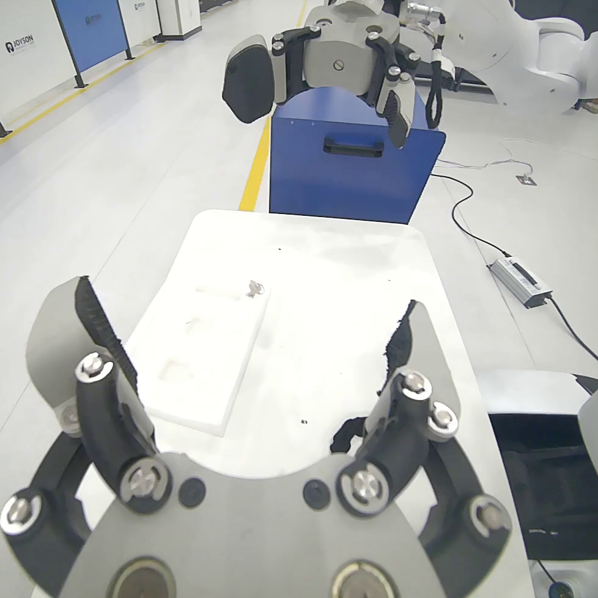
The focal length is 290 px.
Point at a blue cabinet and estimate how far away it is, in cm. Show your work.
Pixel: (352, 161)
Endpoints: (271, 149), (437, 160)
Size in the image = sqrt((437 - 271)^2 + (160 - 149)^2) = 166 px
Physical size: about 40.8 cm
Depth = focal length * physical size / size in the image = 290 * 40.8 / 166 = 71.3 cm
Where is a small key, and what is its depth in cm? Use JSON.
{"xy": [255, 290], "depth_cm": 57.4}
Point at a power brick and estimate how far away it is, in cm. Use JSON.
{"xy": [520, 280], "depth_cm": 134.9}
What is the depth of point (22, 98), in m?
2.822
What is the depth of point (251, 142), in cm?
245.6
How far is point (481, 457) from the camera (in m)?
0.402
